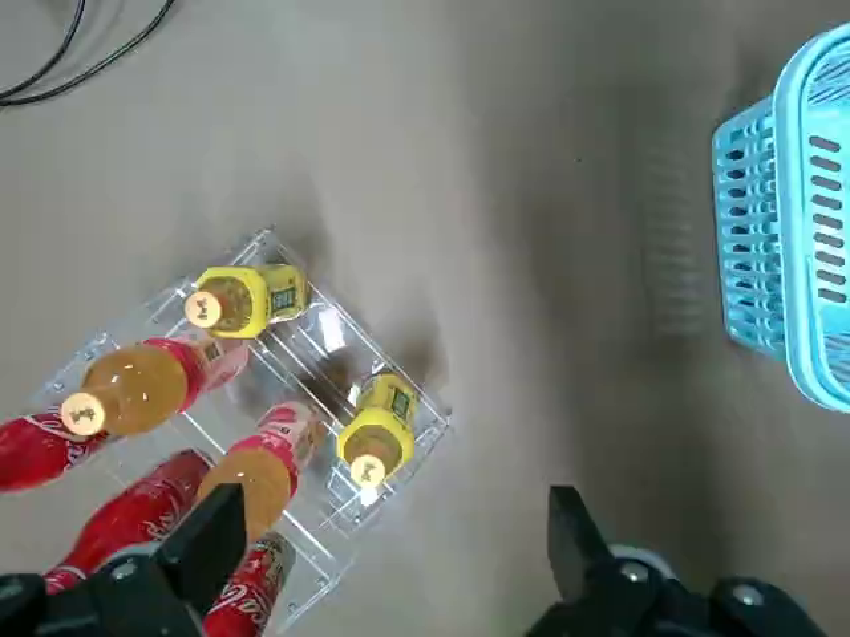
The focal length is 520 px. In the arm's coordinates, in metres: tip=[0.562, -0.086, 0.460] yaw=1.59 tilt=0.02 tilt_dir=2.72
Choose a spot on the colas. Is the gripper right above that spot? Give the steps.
Colas: pixel (132, 510)
Going straight down, the gripper lands at: (424, 325)
Gap right in the picture ≈ -0.208 m
Gap up in the picture ≈ -0.106 m
Picture right, in the arm's axes = (cos(yaw), sin(yaw)) = (cos(1.59), sin(1.59)) = (-0.019, 1.000)
Picture up, in the arm's axes = (-sin(yaw), cos(yaw)) = (-1.000, -0.019)
Move = gap right × picture right + gap up × picture up = -0.208 × (-0.019, 1.000) + (-0.106) × (-1.000, -0.019) = (0.110, -0.206) m
Goal = tip + move = (0.562, -0.086) + (0.110, -0.206) = (0.672, -0.292) m
Distance to move = √(0.110² + (-0.206)²) = 0.234 m
Lined up (within 0.02 m)? 0.234 ≥ 0.02, so no
